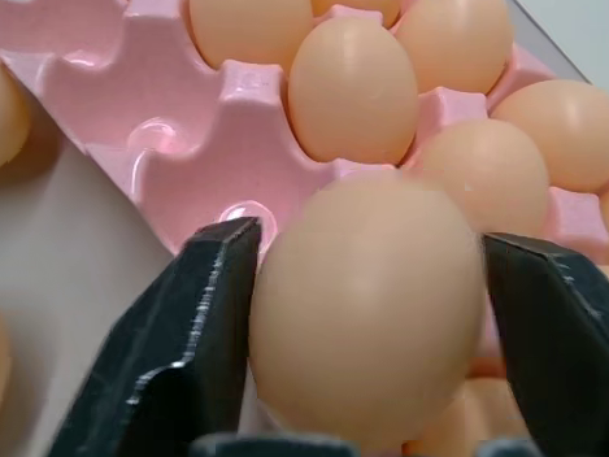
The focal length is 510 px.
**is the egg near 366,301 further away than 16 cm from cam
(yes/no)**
no

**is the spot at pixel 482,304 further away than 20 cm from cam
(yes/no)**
no

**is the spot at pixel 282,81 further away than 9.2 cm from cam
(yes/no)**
yes

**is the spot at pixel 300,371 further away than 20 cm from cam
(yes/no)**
no

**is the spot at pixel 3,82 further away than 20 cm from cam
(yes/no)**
no

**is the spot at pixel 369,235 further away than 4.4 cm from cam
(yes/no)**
yes

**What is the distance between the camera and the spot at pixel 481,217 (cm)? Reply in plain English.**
12.4 cm from the camera.

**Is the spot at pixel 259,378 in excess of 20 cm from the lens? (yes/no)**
no

